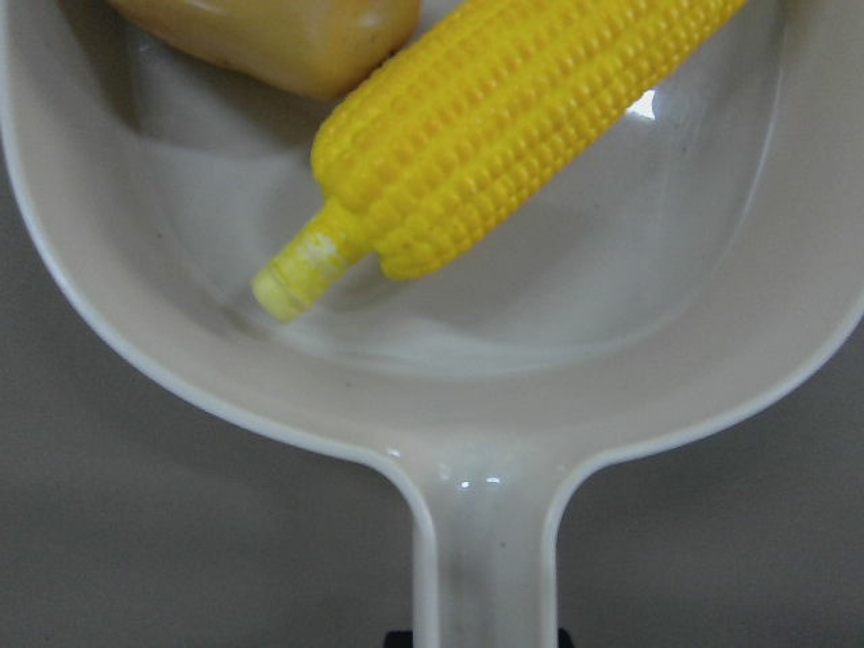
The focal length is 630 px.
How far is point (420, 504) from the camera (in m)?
0.143
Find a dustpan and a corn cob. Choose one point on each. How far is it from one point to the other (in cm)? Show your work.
Dustpan: pixel (162, 353), depth: about 14.1 cm
Corn cob: pixel (513, 137), depth: about 15.3 cm
Gap in the image plane: about 9.6 cm
Depth gap = 15.3 - 14.1 = 1.2 cm
Distance = sqrt(gap in the image plane^2 + depth gap^2) = sqrt(9.6^2 + 1.2^2) = 9.7 cm
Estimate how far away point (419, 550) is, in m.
0.143
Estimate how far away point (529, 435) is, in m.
0.156
